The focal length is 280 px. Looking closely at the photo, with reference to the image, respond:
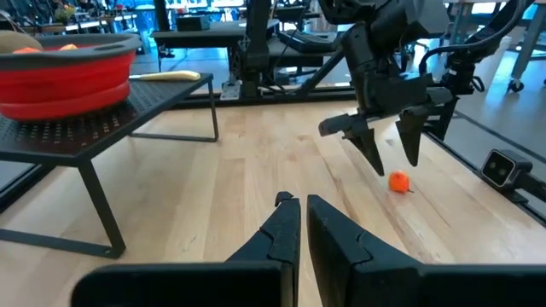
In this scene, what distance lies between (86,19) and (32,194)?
15.014 feet

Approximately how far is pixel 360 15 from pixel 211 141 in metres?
0.36

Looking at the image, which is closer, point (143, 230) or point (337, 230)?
point (337, 230)

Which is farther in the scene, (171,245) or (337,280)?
(171,245)

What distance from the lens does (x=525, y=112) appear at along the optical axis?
9.648 ft

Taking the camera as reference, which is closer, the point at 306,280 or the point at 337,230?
the point at 337,230

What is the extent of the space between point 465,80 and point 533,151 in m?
2.15

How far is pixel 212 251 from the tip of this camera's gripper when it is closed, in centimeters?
24.8

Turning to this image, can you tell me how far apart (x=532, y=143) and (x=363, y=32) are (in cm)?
288.6

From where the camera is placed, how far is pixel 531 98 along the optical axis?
10.883ft

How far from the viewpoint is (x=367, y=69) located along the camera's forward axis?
1.210ft

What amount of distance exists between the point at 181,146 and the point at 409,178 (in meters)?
0.43

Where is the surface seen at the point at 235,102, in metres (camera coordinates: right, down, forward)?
(-0.112, -0.149, 0.767)

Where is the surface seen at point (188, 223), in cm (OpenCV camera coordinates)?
(-11.6, 9.0, 36.5)

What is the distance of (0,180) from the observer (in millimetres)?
432

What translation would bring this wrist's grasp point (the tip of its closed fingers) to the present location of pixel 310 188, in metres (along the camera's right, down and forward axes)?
(0.045, 0.030, 0.319)

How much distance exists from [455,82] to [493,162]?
1.612ft

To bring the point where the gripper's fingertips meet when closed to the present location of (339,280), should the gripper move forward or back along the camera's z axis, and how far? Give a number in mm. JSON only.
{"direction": "back", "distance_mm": 43}

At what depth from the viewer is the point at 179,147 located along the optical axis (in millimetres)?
560

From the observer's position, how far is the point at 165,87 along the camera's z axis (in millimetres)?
441

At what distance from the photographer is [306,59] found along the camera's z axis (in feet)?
3.65

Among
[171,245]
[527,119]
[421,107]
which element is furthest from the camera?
[527,119]

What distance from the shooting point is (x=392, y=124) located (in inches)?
24.49

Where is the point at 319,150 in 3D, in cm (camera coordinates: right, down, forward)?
(8.5, -1.1, 53.0)

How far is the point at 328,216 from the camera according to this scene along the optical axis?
8.4 centimetres

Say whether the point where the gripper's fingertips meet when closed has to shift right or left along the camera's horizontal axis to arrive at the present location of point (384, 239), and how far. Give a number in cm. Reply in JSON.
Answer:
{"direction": "right", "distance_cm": 12.2}

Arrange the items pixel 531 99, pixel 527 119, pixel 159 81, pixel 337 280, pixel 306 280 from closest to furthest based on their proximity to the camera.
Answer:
pixel 337 280
pixel 306 280
pixel 159 81
pixel 527 119
pixel 531 99
